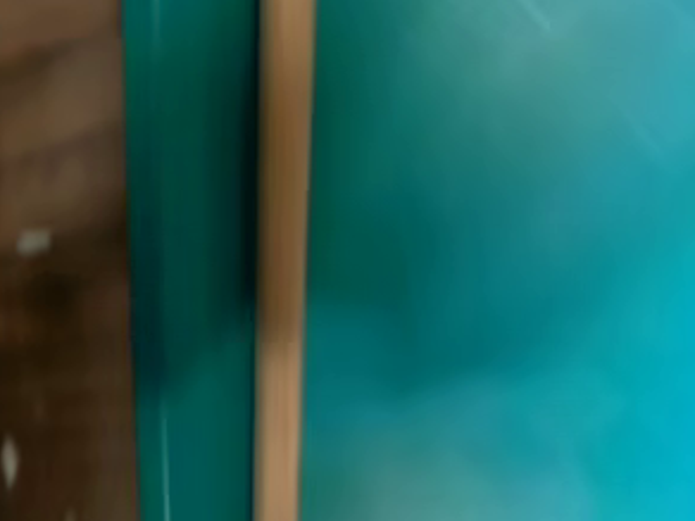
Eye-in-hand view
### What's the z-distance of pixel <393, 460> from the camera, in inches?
5 in, roughly.

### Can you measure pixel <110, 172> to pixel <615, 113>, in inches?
I get 3 in.

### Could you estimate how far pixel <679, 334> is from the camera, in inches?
Approximately 5 in.

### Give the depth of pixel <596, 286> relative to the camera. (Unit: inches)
5 in from the camera.

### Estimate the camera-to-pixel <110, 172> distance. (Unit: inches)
Depth: 5 in.

